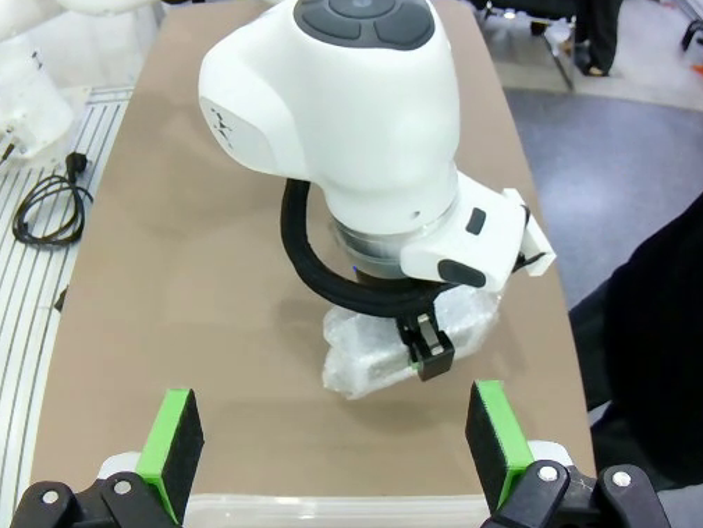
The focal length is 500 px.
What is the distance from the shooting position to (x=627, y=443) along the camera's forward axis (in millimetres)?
683

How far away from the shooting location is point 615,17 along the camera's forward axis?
2058 millimetres

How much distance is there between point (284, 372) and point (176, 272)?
0.596 ft

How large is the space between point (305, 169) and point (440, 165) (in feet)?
0.249

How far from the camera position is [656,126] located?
2.125 metres

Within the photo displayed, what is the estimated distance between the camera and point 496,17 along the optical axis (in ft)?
8.227

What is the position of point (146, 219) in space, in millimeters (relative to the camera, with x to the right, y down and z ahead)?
(-261, -57, 612)

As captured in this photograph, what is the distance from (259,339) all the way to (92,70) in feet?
6.221

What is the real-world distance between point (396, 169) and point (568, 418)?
0.374 m

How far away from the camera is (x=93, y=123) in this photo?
35.47 inches

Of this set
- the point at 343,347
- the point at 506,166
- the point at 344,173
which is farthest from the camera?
the point at 506,166

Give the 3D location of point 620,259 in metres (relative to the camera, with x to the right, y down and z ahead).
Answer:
(0.998, -0.011, 1.706)

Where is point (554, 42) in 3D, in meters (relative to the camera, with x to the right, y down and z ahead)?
(1.102, -1.175, 2.397)

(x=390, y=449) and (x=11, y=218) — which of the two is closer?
(x=390, y=449)

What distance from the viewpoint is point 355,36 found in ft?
0.715

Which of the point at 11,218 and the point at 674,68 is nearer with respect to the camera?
the point at 11,218

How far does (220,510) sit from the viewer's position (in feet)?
1.155

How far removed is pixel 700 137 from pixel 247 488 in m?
2.679

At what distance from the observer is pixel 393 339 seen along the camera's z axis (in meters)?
0.450

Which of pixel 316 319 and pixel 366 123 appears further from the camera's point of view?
pixel 316 319

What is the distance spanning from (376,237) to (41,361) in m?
0.599

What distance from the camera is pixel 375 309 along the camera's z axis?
363mm

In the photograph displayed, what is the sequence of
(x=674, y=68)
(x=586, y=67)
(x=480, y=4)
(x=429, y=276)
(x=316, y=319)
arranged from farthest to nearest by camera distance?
(x=674, y=68), (x=586, y=67), (x=480, y=4), (x=316, y=319), (x=429, y=276)
